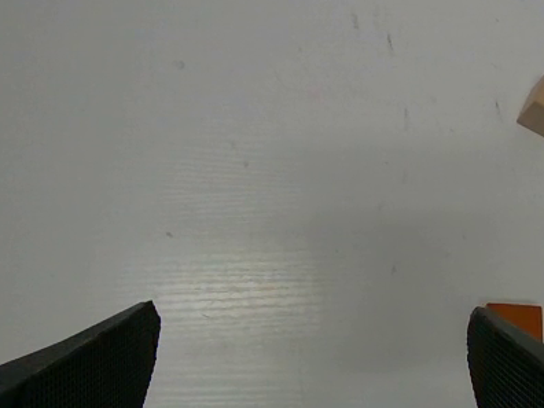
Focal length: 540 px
| depth of the surface at column 70, row 397 | 10.4 cm |
| the surface at column 486, row 7 z distance from camera | 38.2 cm |
| the surface at column 394, row 385 range from camera | 30.9 cm |
| the surface at column 161, row 199 distance from lens | 34.9 cm |
| distance camera to the surface at column 455, row 260 | 33.0 cm |
| Distance (the surface at column 193, row 243, the surface at column 70, row 397) | 23.7 cm |
